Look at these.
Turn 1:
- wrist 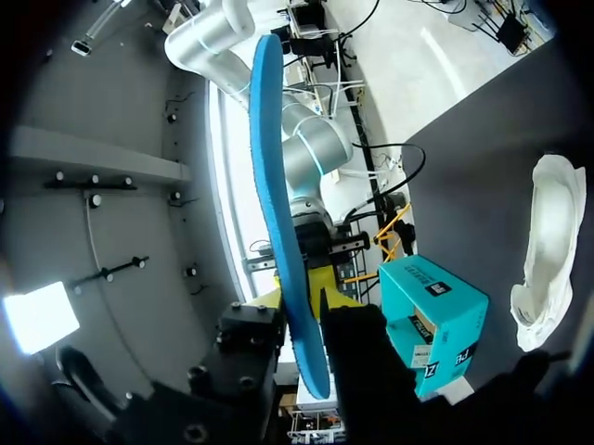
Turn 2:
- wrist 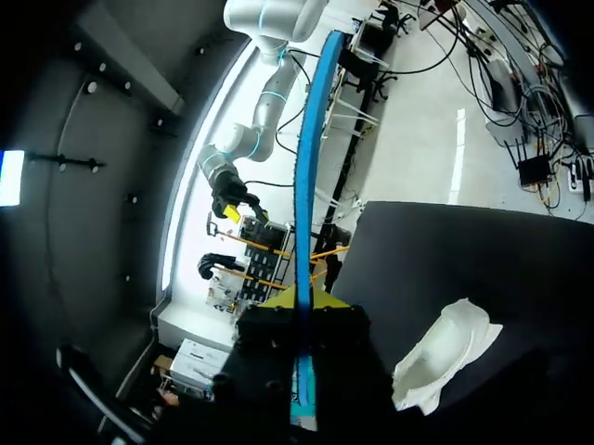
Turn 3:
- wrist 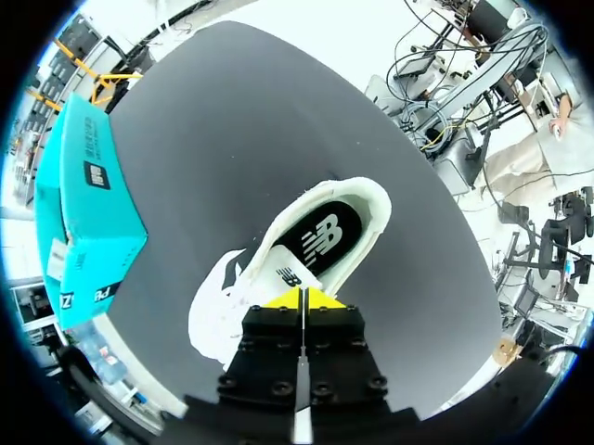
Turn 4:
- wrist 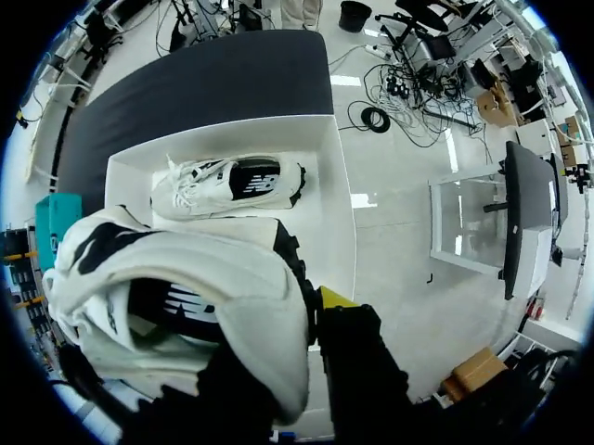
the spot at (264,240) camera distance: 0.12 m
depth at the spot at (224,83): 0.34 m
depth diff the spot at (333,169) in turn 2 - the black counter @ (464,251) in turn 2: 2.99 m
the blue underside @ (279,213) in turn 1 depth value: 0.09 m
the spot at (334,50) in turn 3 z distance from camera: 1.09 m
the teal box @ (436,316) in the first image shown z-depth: 0.28 m
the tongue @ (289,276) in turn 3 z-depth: 0.17 m
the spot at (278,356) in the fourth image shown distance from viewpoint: 0.06 m
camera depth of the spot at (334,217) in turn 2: 3.22 m
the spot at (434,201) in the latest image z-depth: 1.12 m
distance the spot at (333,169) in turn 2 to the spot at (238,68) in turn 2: 2.49 m
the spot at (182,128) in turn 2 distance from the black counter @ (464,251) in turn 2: 3.46 m
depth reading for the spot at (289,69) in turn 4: 0.35 m
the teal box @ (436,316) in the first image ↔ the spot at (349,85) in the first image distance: 3.23 m
